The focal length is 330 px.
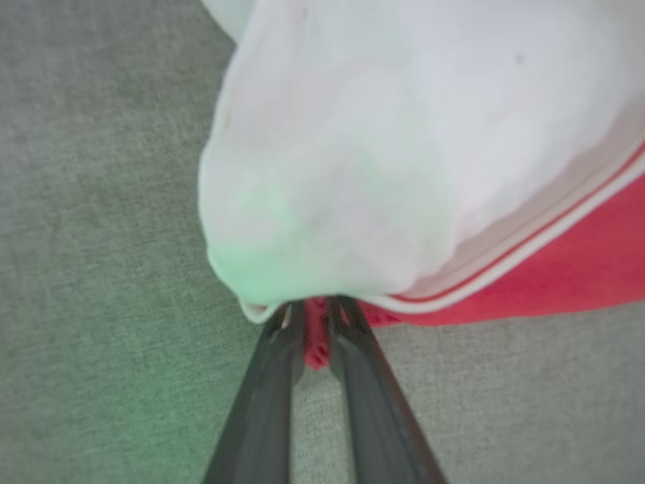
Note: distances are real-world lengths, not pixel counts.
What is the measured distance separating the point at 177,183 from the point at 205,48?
0.042m

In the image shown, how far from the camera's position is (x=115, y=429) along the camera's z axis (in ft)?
0.351

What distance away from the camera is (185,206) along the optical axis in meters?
0.101

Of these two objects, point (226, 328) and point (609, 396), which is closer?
point (226, 328)

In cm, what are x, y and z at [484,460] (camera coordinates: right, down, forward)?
(7.0, 9.5, 14.3)

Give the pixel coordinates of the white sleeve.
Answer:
[392, 148]

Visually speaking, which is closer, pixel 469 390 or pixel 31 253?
pixel 31 253

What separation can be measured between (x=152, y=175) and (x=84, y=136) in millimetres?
23

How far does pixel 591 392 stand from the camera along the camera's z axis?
0.143 m

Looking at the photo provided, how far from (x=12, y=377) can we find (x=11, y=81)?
0.301 feet

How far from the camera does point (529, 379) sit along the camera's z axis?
0.438 ft

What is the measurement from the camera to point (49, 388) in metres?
0.102

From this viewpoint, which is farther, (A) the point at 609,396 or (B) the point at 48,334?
(A) the point at 609,396

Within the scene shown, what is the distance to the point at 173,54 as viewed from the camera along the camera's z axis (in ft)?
0.313

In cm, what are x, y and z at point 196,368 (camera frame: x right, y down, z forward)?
(-4.2, 4.2, 10.9)

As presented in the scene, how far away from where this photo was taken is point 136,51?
0.308 ft

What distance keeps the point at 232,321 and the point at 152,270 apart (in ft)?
0.098

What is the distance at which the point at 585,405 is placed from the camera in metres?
0.144
